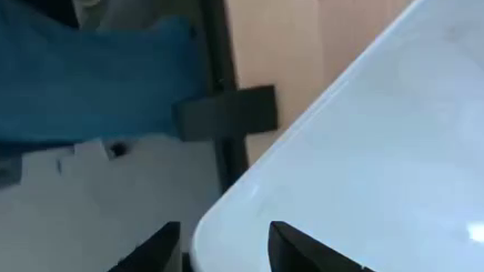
From the wrist camera, does the white basket at <411, 162> show up left or right of the gripper? Reply in plain English.
=> Right, judging by the image.
What's the z-distance of the white basket at <411, 162> from the camera? No need to be exact. Reply in plain English.
=> 7 in.
